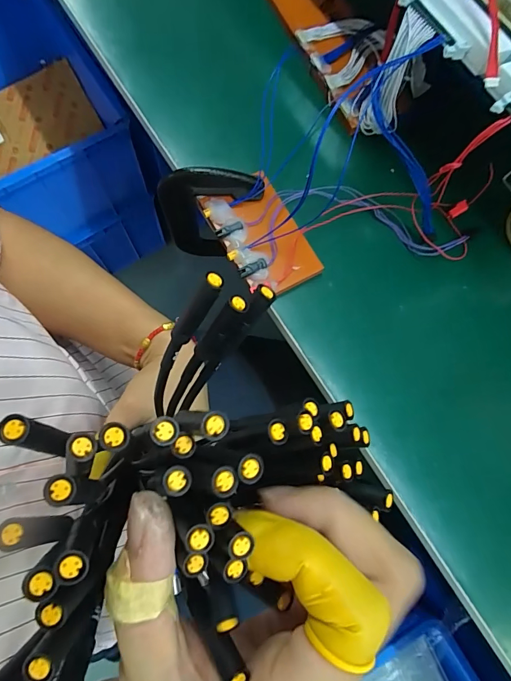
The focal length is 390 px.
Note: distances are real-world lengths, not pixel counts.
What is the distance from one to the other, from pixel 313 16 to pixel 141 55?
1.107 ft

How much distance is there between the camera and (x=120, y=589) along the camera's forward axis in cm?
11.1

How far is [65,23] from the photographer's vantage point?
0.82m

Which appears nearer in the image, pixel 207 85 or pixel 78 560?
pixel 78 560

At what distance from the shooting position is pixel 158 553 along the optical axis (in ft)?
0.37

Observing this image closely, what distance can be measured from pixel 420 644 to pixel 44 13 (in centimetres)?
126.7

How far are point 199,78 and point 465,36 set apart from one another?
51.9cm

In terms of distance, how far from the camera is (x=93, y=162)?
785mm

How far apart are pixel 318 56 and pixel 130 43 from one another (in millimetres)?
367

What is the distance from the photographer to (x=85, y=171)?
2.621ft

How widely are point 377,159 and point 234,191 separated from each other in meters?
0.16

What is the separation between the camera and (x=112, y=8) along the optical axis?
597mm

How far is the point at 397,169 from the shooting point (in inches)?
16.38

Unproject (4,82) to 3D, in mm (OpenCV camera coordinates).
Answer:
(-538, -542, 874)

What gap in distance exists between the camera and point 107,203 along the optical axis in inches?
34.92

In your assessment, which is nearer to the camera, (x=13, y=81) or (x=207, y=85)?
(x=207, y=85)

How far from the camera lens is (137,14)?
0.60 metres

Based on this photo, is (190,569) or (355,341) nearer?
(190,569)

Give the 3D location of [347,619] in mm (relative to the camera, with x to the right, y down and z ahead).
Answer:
(25, 77, 100)

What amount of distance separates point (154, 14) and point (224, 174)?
0.42 metres

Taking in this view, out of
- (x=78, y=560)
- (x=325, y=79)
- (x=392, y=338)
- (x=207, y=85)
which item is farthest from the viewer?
(x=392, y=338)

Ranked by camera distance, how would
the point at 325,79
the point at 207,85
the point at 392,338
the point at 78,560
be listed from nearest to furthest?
the point at 78,560 → the point at 325,79 → the point at 207,85 → the point at 392,338

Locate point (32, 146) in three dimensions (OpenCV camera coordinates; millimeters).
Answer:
(-489, -415, 884)
